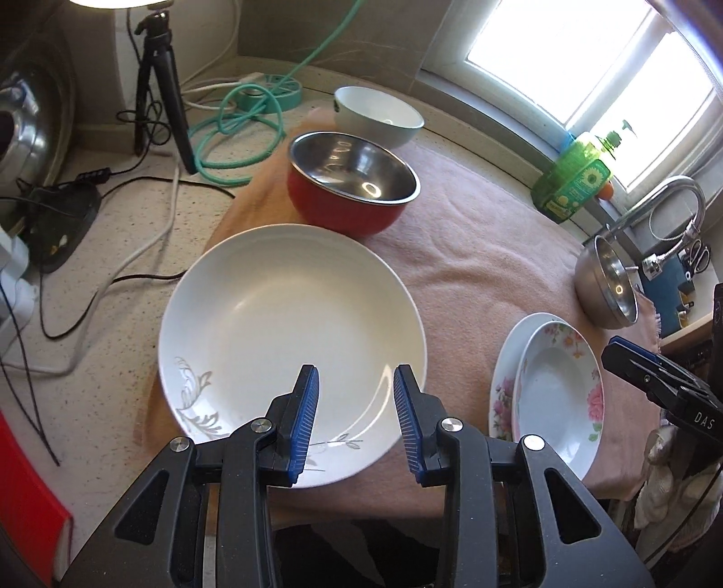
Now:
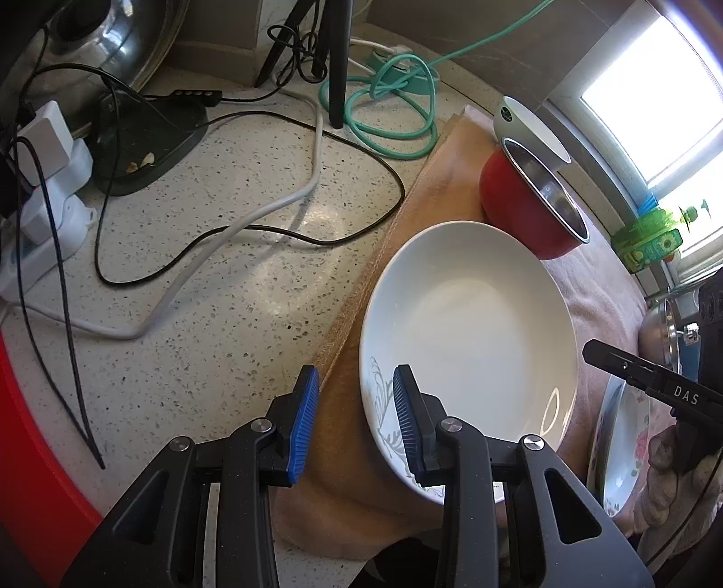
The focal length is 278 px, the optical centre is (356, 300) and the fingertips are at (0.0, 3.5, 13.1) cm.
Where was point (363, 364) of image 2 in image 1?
[160, 364]
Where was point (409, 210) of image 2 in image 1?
[220, 233]
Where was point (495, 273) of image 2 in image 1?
[311, 265]
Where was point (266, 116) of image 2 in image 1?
[140, 181]
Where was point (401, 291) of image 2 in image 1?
[198, 304]
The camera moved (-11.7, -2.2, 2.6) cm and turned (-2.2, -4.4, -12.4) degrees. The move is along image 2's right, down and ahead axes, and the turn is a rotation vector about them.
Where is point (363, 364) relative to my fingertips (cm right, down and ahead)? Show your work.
Match in image 1: (160, 364)
Lens distortion: too large to triangulate
Depth: about 12.4 cm
Right of the camera = (x - centre x) * depth / focal length = (363 - 356) * 12.4 / 278 = 0.3 cm
Down from the camera = (y - centre y) * depth / focal length = (364 - 300) * 12.4 / 278 = 2.9 cm
Offset = (right, down, depth) - fingertips = (0.3, 2.9, 12.4) - (0.0, 3.5, 13.1) = (0.3, -0.6, -0.7) cm
Between the fingers? yes
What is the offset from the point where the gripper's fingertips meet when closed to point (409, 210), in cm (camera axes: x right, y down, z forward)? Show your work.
Match in image 1: (220, 233)
Lens distortion: too large to triangulate
Depth: about 18.6 cm
Right of the camera: about 3.7 cm
Down from the camera: about -6.3 cm
Offset = (right, down, depth) - fingertips = (3.7, -6.3, 18.6) - (0.0, 3.5, 13.1) = (3.7, -9.8, 5.5) cm
Between the fingers? no
